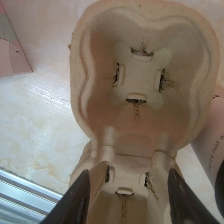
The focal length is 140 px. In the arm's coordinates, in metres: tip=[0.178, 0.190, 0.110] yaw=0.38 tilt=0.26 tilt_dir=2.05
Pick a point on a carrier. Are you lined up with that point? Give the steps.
Carrier: at (143, 4)
Going straight down, the gripper lands at: (127, 155)
Gap right in the image ≈ 0.011 m
Gap up in the image ≈ 0.105 m
Image right, in the arm's axes = (cos(yaw), sin(yaw)) = (cos(0.38), sin(0.38)) = (0.929, 0.371)
Image up, in the arm's axes = (-sin(yaw), cos(yaw)) = (-0.371, 0.929)
Move = gap right × image right + gap up × image up = 0.011 × (0.929, 0.371) + 0.105 × (-0.371, 0.929) = (-0.029, 0.102) m
Target = tip + move = (0.178, 0.190) + (-0.029, 0.102) = (0.149, 0.292) m
Length of the move = √((-0.029)² + 0.102²) = 0.106 m
Lined up (within 0.02 m)? 0.106 ≥ 0.02, so no
